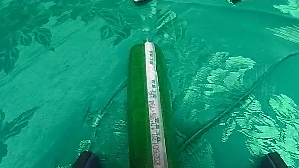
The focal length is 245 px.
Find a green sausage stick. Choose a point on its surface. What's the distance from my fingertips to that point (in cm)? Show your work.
Where the fingertips would meet: at (179, 159), depth ≈ 12.9 cm
Green sausage stick: at (149, 118), depth ≈ 11.0 cm
Ahead = object depth − fingertip depth = 11.0 − 12.9 = -1.9 cm
Right of the fingertips ≈ -1.3 cm
Down from the fingertips ≈ -2.4 cm
Distance = √(ahead² + right² + down²) = √((-1.9)² + (-1.3)² + (-2.4)²) = 3.3 cm
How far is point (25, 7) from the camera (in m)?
0.22
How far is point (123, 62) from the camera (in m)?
0.16
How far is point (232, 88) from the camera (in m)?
0.15
